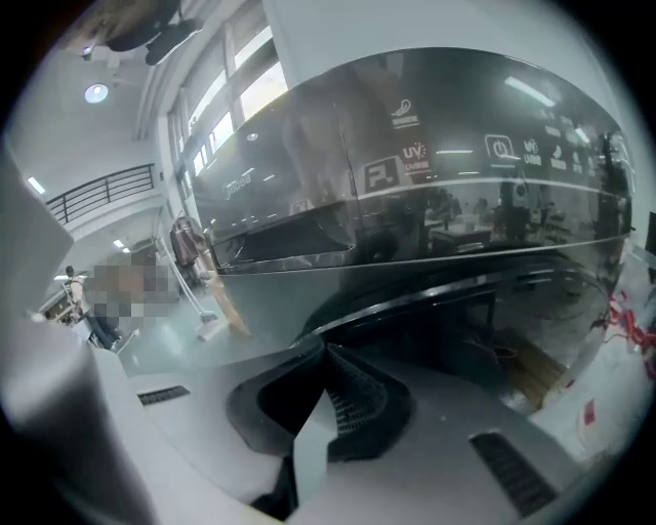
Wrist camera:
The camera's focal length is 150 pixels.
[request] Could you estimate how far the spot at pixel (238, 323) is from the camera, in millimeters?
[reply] 1122
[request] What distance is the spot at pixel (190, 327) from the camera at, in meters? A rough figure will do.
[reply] 1.41
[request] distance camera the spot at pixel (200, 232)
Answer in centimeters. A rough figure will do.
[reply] 233
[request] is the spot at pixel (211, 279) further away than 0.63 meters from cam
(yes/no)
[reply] Yes
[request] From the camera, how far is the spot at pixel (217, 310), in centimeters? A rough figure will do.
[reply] 163
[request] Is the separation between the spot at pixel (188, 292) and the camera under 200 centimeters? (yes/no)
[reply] Yes
